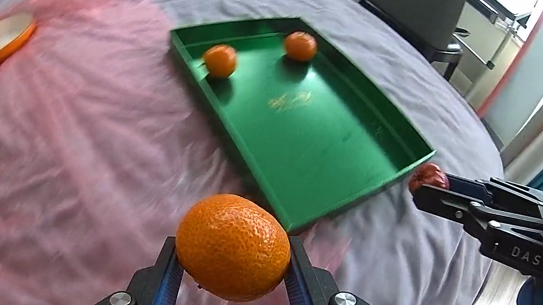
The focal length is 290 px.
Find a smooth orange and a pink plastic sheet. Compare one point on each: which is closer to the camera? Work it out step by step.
Smooth orange: at (232, 246), depth ≈ 9.1 cm
Pink plastic sheet: at (88, 125), depth ≈ 26.6 cm
Comparison: 9.1 < 26.6
Answer: smooth orange
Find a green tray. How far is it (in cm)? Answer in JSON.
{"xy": [316, 133], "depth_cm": 30.7}
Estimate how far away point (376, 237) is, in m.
0.238
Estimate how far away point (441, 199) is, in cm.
15.4
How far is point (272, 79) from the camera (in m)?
0.352
